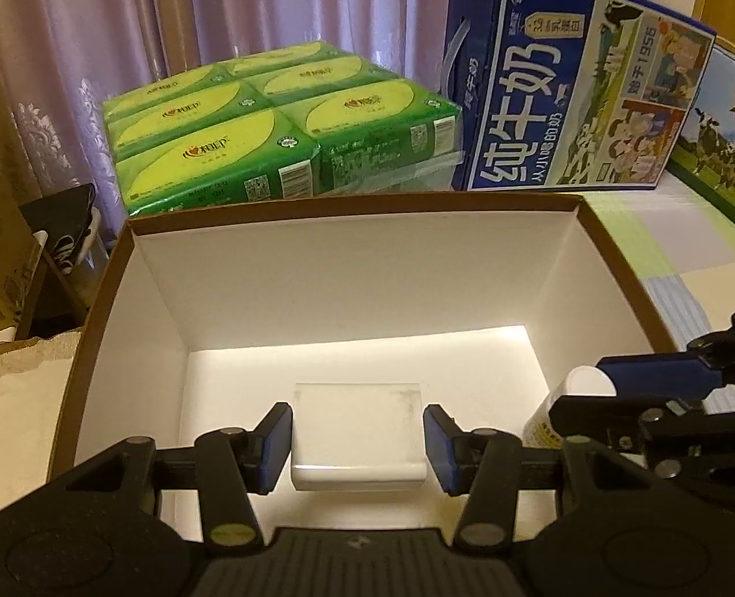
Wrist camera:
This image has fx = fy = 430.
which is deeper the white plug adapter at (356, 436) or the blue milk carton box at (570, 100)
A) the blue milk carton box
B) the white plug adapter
A)
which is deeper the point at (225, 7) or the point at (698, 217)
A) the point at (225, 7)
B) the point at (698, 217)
A)
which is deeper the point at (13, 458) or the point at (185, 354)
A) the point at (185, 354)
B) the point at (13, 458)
B)
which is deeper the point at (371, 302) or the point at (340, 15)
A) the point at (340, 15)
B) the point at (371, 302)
A)
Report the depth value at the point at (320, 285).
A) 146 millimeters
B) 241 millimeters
B)
